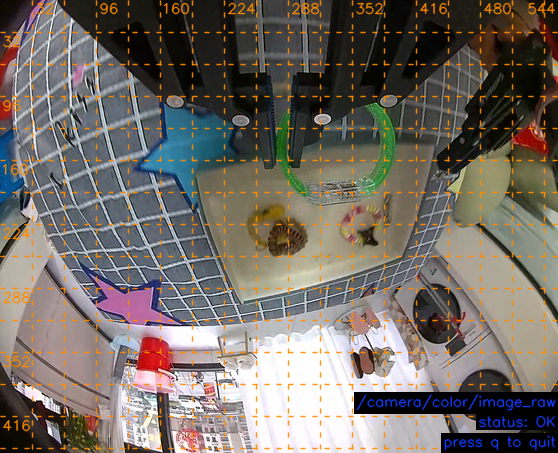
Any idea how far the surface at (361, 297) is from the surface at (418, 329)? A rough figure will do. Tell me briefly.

Roughly 1.51 m in a straight line.

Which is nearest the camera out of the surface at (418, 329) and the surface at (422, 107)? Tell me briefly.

The surface at (422, 107), I think.

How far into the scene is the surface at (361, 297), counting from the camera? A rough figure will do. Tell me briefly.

0.43 m, roughly.

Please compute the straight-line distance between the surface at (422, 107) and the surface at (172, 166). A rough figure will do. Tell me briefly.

0.32 m or so.

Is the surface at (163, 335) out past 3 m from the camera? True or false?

False.

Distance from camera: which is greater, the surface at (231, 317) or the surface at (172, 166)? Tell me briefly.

The surface at (231, 317) is further.

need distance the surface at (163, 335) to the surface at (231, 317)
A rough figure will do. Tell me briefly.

That's roughly 1.49 m.

